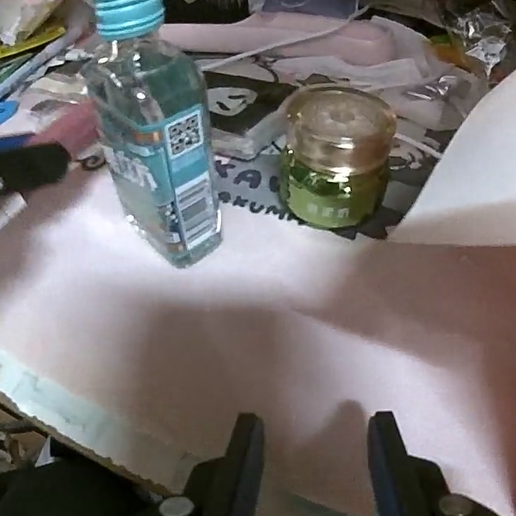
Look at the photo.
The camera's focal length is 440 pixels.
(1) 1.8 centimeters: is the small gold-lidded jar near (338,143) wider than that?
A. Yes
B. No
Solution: A.
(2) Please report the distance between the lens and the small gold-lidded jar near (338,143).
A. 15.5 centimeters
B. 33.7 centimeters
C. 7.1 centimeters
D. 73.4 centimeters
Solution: A.
